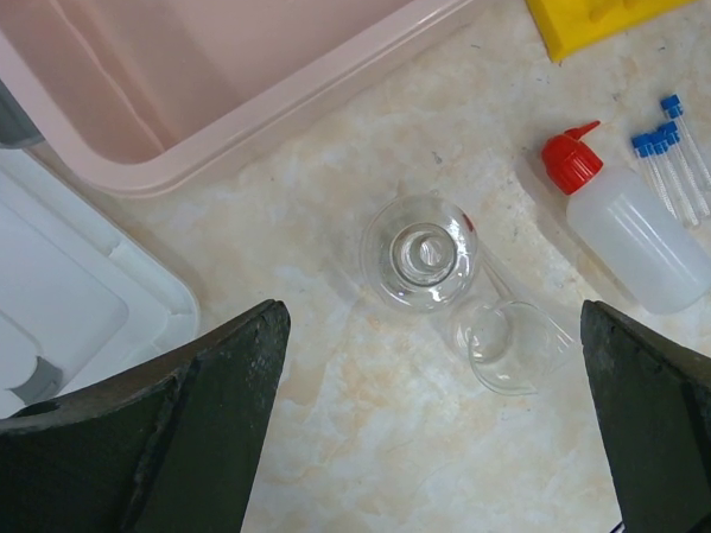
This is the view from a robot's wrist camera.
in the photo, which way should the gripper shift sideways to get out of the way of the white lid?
Right
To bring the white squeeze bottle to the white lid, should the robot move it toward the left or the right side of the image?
Left
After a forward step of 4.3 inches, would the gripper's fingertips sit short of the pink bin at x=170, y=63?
Yes
